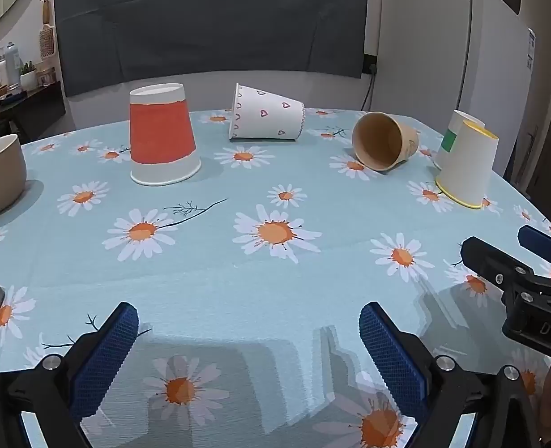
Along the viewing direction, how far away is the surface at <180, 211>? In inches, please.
about 9in

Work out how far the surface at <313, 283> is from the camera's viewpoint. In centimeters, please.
about 18cm

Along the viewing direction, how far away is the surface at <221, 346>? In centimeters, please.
about 14cm

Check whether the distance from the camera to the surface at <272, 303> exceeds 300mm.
no

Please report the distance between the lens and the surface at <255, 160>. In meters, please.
about 0.31m

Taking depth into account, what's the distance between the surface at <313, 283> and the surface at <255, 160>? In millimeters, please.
about 177mm

